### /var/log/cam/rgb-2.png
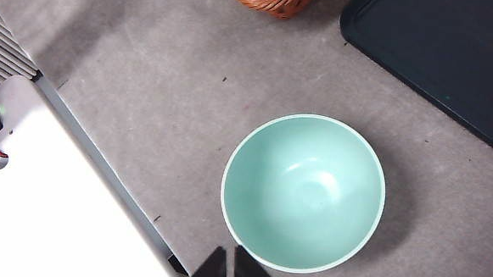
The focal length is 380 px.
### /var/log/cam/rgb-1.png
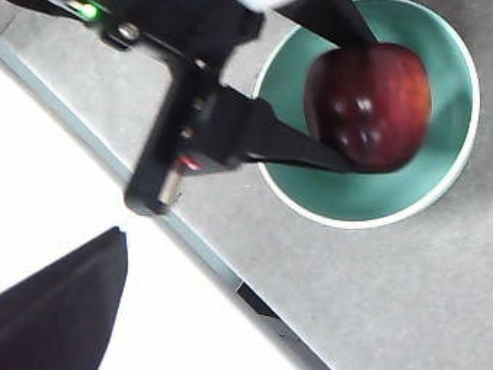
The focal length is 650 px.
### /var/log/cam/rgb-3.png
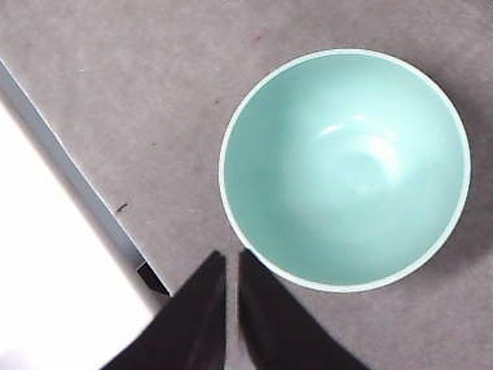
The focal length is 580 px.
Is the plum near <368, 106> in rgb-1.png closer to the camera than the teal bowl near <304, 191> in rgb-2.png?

yes

